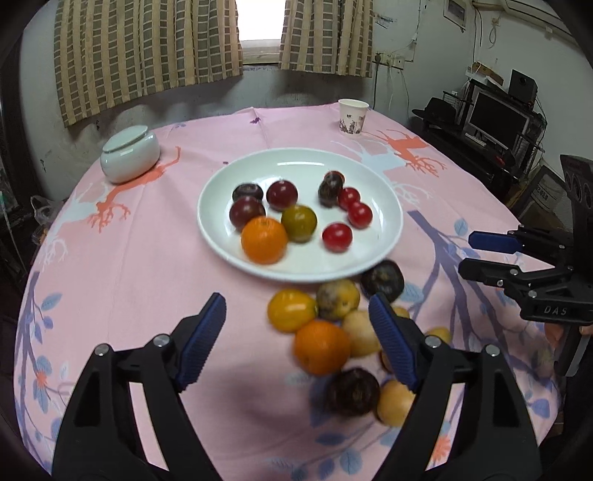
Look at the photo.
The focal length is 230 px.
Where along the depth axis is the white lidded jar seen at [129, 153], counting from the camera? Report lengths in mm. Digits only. 322
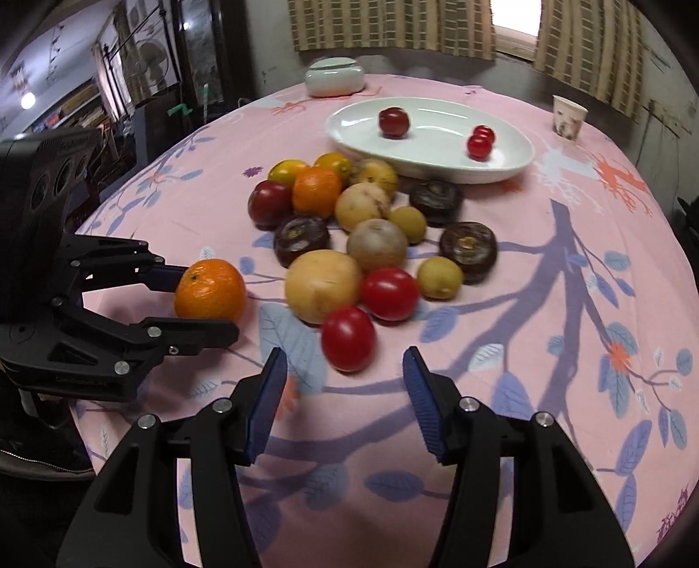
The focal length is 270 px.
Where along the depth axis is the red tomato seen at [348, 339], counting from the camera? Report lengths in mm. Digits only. 125
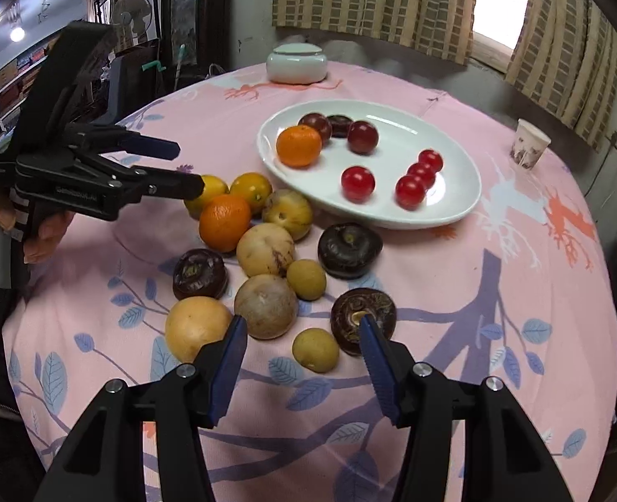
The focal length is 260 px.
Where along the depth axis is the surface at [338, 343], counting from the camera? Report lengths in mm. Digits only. 153
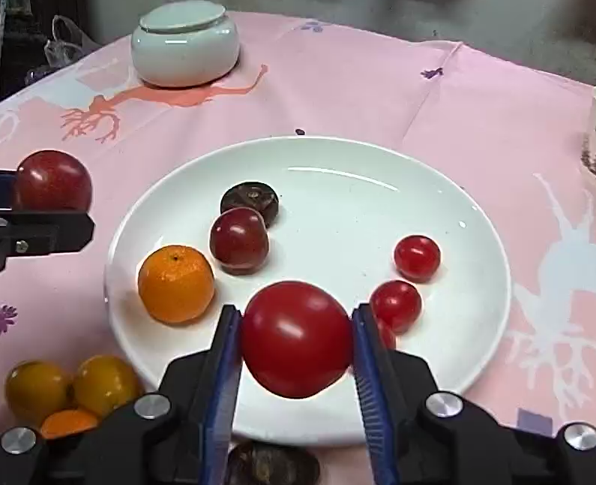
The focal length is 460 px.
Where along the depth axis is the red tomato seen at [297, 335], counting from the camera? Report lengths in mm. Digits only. 111
